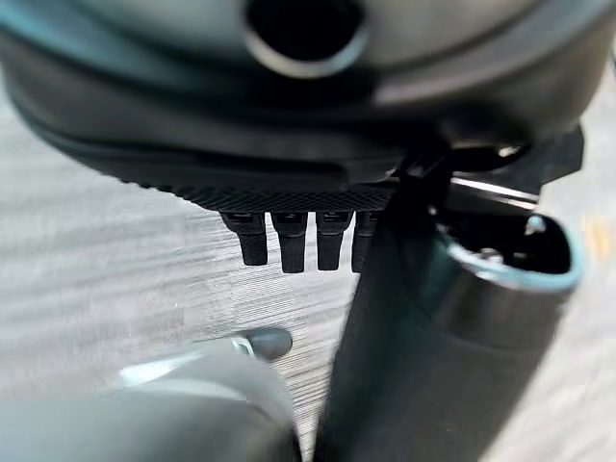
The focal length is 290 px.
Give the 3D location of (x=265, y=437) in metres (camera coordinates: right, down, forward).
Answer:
(-0.032, 0.110, 0.165)

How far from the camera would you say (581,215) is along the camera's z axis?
0.775m

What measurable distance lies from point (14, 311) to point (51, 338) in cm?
7.4

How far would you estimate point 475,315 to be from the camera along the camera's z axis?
60 millimetres

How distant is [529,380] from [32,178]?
2.353 ft

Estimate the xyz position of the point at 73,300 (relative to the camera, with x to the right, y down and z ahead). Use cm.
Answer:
(-42.7, 10.1, 50.1)

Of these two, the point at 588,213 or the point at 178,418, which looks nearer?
the point at 178,418

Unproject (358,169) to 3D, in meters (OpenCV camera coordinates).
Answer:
(0.008, -0.017, 0.066)

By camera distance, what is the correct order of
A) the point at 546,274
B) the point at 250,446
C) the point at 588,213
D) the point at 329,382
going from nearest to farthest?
the point at 546,274, the point at 329,382, the point at 250,446, the point at 588,213

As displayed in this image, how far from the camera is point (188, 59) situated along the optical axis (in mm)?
49

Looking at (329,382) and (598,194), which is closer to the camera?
(329,382)

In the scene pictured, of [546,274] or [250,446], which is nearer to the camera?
[546,274]

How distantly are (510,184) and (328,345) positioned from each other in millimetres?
571

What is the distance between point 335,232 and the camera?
130 mm

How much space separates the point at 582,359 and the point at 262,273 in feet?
2.721

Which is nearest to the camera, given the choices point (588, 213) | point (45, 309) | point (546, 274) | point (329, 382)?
point (546, 274)

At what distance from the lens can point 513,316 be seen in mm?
58

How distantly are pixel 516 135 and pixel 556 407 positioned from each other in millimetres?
938

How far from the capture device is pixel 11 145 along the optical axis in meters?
0.499

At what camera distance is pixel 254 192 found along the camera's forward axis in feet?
0.252

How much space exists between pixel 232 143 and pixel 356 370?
0.067m

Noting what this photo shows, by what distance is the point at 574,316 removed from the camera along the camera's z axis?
0.741 meters

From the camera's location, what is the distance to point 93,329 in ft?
1.651
